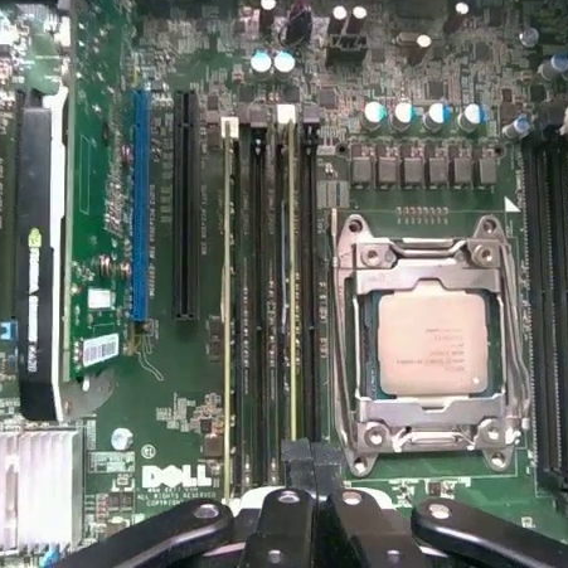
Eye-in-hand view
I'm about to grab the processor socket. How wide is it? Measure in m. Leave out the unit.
0.044

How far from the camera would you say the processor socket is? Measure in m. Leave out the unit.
0.194

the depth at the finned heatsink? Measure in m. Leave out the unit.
0.180

